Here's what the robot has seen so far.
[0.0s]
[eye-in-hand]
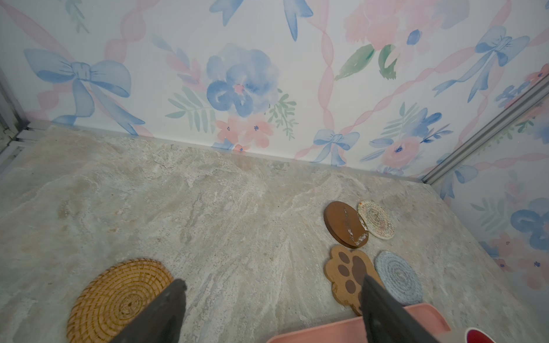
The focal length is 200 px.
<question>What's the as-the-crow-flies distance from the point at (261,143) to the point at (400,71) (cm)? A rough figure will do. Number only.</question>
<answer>36</answer>
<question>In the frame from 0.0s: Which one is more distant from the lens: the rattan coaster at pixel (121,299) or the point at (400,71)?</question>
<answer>point at (400,71)</answer>
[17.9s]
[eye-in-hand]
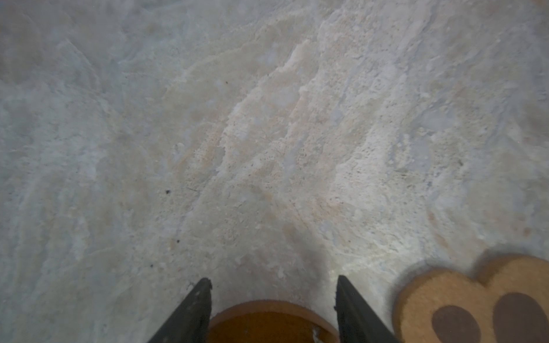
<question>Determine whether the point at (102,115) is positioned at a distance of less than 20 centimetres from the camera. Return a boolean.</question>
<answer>true</answer>
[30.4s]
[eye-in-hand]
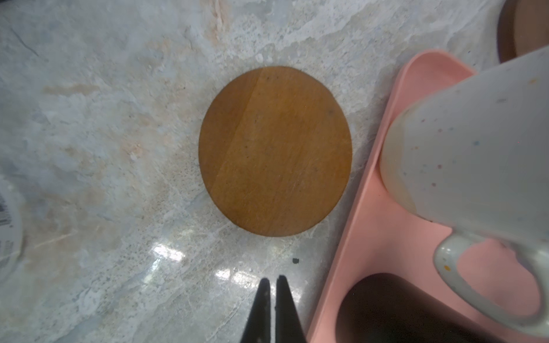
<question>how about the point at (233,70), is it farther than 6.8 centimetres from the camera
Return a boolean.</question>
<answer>true</answer>
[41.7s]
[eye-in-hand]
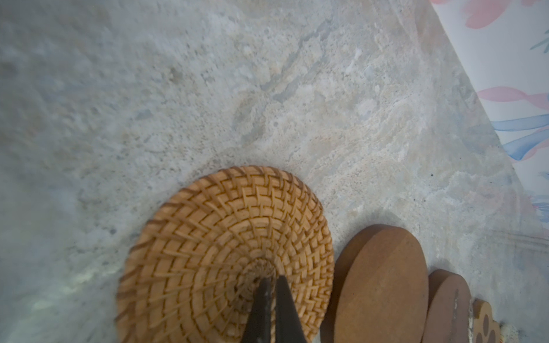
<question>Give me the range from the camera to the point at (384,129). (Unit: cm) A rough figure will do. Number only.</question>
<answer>15</answer>
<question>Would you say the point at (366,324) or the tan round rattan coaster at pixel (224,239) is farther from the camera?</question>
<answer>point at (366,324)</answer>
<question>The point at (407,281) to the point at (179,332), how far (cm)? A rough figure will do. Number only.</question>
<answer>15</answer>
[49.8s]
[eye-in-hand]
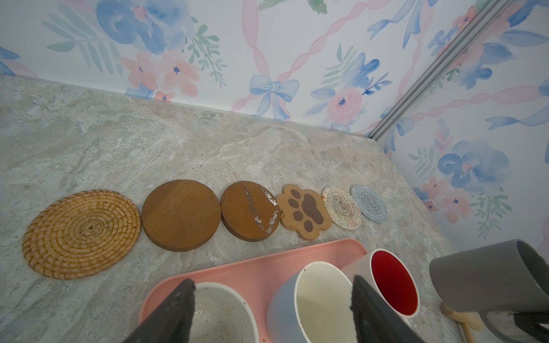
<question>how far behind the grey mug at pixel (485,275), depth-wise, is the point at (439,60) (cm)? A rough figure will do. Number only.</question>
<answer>36</answer>
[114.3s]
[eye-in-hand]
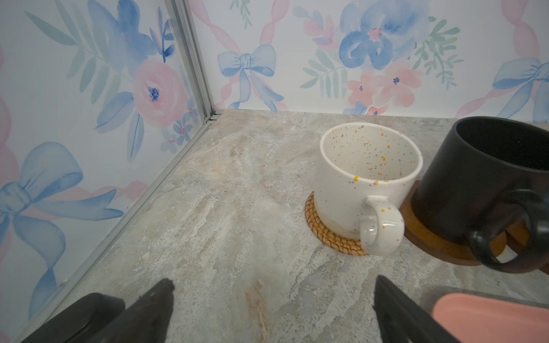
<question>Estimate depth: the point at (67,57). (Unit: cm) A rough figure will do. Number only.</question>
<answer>24</answer>
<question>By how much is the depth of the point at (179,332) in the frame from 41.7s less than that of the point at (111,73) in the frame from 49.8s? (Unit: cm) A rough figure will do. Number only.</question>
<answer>31</answer>
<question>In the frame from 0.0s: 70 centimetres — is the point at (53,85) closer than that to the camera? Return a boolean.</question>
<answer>true</answer>
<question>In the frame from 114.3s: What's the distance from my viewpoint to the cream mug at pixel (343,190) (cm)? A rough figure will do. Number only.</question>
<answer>17</answer>
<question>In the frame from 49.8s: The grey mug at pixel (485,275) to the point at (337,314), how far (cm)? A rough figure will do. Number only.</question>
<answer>23</answer>
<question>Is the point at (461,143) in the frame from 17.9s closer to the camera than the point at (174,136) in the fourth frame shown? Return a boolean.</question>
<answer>false</answer>
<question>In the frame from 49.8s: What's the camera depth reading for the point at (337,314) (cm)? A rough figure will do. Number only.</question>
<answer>22</answer>
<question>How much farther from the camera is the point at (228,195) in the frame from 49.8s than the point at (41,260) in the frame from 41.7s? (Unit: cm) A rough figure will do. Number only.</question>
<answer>27</answer>
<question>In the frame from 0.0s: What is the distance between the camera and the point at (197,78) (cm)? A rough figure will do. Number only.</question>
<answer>38</answer>
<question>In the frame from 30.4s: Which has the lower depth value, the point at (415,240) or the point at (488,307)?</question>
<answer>point at (488,307)</answer>
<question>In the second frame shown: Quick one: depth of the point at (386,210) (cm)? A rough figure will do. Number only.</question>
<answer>11</answer>
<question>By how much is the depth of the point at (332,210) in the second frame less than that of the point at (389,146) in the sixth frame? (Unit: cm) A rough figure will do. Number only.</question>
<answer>10</answer>
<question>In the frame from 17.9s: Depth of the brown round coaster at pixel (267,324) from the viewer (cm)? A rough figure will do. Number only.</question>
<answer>9</answer>
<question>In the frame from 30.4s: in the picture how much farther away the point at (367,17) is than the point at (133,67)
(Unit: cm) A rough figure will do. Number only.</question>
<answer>3</answer>
